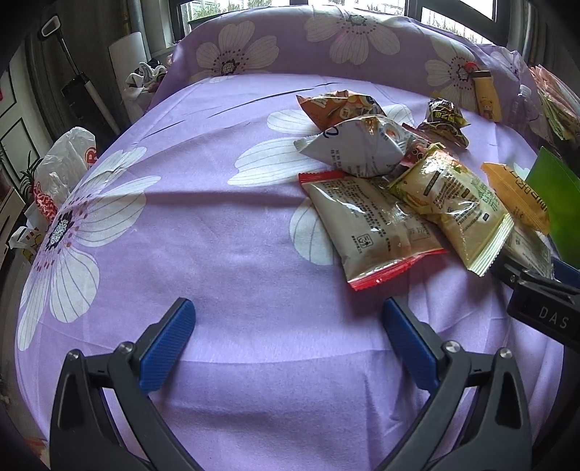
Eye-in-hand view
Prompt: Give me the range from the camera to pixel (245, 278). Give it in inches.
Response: 4.6 inches

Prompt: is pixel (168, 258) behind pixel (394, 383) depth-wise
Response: Yes

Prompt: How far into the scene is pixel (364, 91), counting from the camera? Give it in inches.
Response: 11.9 inches

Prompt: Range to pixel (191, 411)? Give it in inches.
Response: 2.7 inches

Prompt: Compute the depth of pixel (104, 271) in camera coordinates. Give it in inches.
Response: 4.5 inches

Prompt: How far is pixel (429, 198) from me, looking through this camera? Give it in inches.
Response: 4.9 inches

